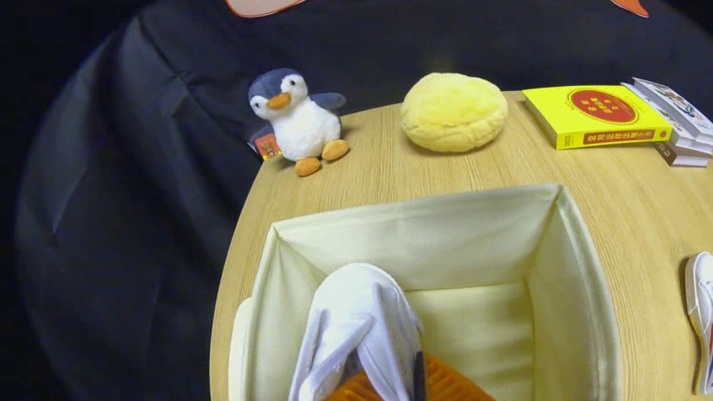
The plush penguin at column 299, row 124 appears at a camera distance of 16.7 in.
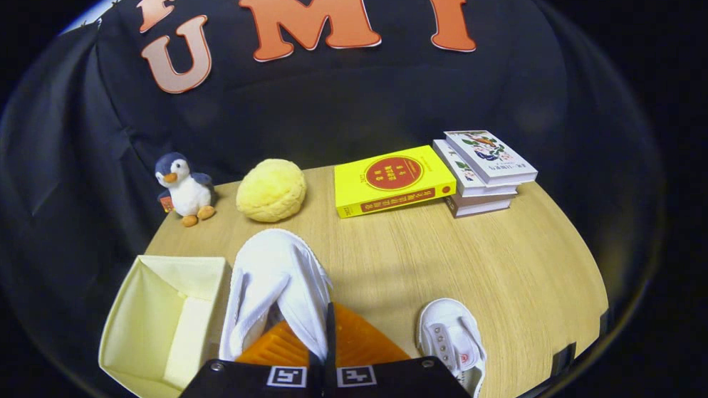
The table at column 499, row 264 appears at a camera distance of 13.5 in.
